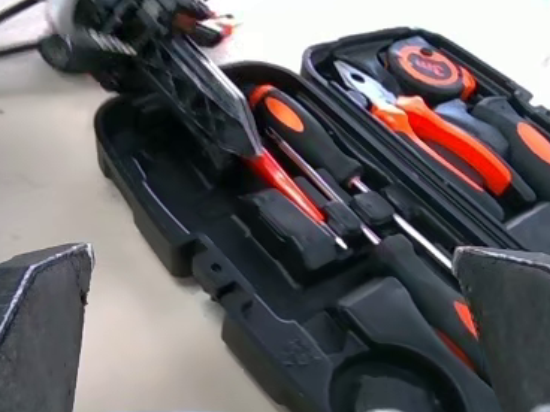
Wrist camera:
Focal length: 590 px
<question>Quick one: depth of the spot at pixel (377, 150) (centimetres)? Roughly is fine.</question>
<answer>33 centimetres.</answer>
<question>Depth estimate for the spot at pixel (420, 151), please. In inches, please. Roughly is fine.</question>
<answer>13 inches.</answer>
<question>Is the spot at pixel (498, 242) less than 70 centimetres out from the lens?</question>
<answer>Yes.</answer>
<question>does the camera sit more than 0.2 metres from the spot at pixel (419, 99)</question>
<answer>Yes.</answer>
